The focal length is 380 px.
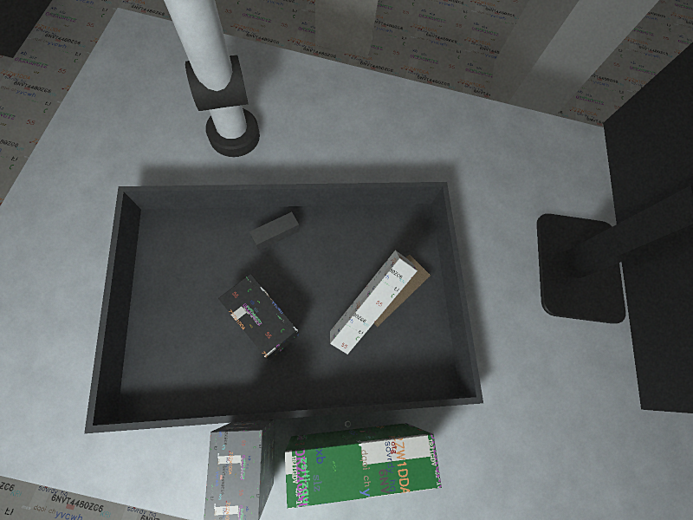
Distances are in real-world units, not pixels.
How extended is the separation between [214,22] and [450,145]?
1.750 ft

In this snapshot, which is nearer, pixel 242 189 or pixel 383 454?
pixel 383 454

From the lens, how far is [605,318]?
73.5cm

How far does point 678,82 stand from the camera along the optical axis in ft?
1.94

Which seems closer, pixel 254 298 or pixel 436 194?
pixel 254 298

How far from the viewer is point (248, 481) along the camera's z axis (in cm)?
45.1

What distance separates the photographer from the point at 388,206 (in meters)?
0.78

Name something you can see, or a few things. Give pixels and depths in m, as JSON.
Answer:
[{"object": "box", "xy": [259, 316], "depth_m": 0.611}, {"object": "monitor", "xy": [639, 241], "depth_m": 0.592}]

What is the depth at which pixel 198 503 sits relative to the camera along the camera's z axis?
590 millimetres

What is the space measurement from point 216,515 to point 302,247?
442mm

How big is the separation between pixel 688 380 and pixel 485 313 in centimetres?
29.8

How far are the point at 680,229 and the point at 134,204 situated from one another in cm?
88.2

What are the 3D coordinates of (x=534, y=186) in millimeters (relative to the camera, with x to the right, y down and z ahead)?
(414, -161, 828)

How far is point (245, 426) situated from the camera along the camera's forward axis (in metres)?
0.51

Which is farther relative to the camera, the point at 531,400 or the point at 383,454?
the point at 531,400

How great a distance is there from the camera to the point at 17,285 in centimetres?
67.0

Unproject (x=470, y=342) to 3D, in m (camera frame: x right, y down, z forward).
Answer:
(0.208, 0.139, 0.631)

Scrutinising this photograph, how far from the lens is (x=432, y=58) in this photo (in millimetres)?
1911
